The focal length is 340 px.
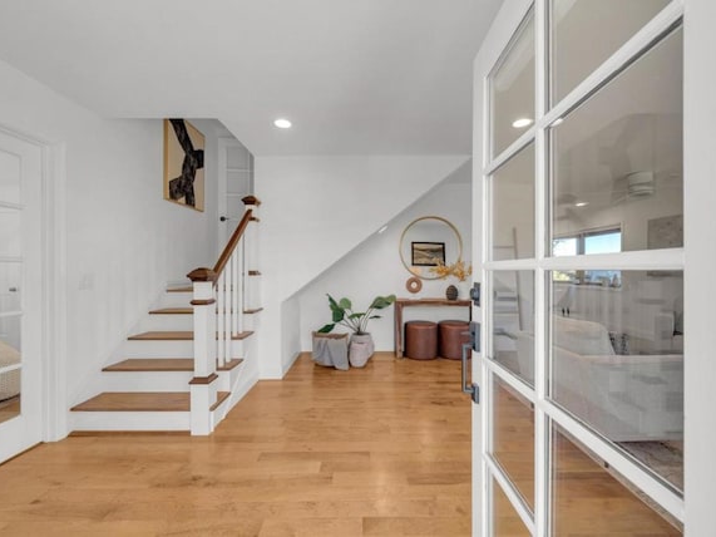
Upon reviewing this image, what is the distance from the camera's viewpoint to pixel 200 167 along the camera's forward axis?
4.15 metres

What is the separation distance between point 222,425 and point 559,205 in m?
2.55

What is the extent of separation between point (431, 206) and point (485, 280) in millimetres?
3623

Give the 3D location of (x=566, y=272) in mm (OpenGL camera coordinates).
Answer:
(410, -9, -664)

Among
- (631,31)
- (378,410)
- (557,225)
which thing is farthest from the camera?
(378,410)

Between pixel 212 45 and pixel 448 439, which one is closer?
pixel 212 45

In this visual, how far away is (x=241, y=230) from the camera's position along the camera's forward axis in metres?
3.03

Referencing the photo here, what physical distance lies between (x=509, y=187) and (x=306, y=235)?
105 inches

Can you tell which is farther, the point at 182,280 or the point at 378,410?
the point at 182,280

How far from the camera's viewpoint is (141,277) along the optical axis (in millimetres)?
3155

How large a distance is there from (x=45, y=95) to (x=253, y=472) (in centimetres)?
257

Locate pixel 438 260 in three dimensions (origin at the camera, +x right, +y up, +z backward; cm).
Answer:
(106, 11, -448)

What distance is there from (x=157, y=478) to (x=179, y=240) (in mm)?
2543

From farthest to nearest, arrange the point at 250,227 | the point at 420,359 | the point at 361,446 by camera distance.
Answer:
the point at 420,359
the point at 250,227
the point at 361,446

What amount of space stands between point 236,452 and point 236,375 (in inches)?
32.8

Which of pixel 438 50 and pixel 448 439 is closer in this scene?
pixel 438 50

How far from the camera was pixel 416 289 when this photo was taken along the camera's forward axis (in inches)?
175

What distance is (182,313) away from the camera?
10.3 feet

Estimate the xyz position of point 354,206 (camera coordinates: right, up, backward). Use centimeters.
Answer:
(-3, 61, -336)

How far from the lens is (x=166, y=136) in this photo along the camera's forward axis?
344 centimetres

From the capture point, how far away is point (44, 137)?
7.12ft

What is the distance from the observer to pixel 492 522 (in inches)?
39.2

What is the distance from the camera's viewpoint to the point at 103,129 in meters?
2.66
